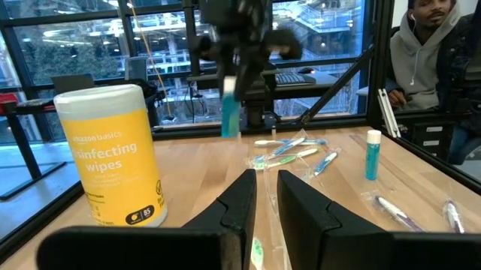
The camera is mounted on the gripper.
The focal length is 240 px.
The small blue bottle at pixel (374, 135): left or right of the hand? To bring the tool in line with the small blue bottle at pixel (374, 135), nudge it right.
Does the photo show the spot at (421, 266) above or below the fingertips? The spot at (421, 266) appears below the fingertips in the photo.
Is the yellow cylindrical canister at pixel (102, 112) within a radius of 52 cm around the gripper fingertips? Yes
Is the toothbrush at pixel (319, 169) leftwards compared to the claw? No
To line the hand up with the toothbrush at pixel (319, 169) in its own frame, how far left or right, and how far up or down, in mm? The alignment correction needed for the toothbrush at pixel (319, 169) in the gripper frame is 149 mm to the right and 180 mm down.
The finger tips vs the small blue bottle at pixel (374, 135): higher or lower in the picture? In the picture, the finger tips appear lower than the small blue bottle at pixel (374, 135).
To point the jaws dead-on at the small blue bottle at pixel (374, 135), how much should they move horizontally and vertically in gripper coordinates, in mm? To center the small blue bottle at pixel (374, 135) on the tool axis, the gripper moves 226 mm to the right and 90 mm down.
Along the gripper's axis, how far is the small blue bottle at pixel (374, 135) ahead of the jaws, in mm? Along the tool axis, the small blue bottle at pixel (374, 135) sits beyond the tool tip by 316 mm.
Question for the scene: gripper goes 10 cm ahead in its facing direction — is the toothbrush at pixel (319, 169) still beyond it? Yes
